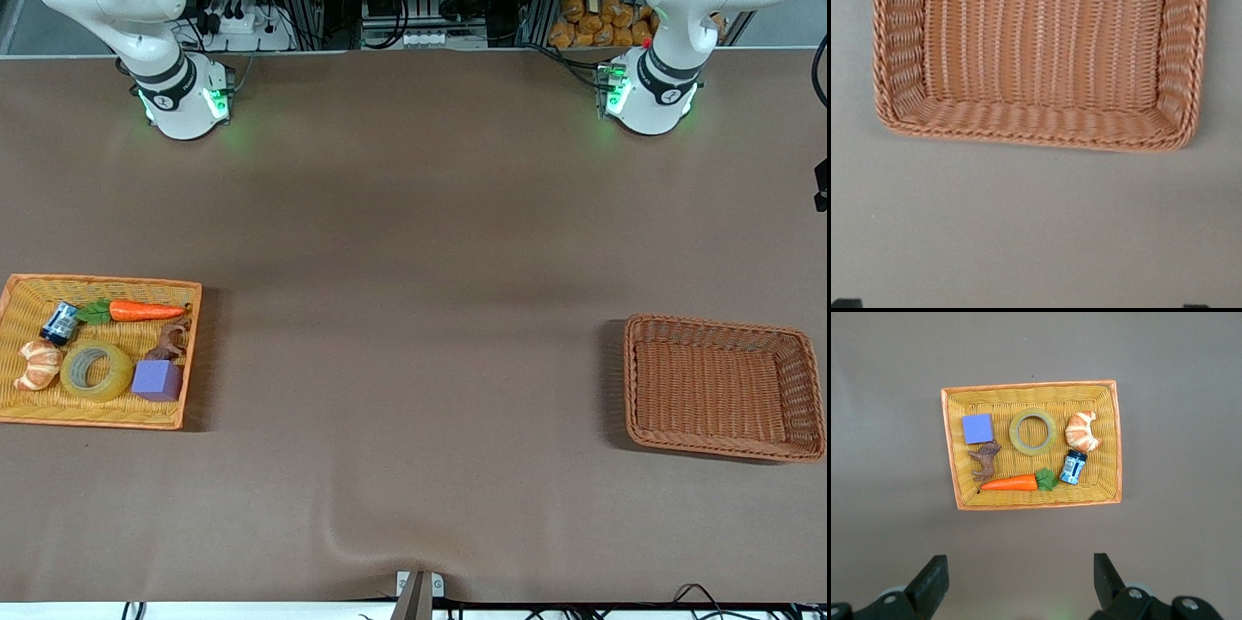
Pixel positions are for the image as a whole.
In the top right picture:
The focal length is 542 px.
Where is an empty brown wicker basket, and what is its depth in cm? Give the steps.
Pixel: (891, 20)
Edge pixels: (873, 19), (1204, 32)
Size in the image = √((1204 − 873)² + (32 − 19)²) = 331 px
Real size ≈ 34.5 cm
Depth = focal length × real size ÷ size in the image = 542 × 34.5 ÷ 331 = 56.5 cm
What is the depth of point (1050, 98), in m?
0.625
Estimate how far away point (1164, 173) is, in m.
0.626
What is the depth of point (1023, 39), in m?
0.618
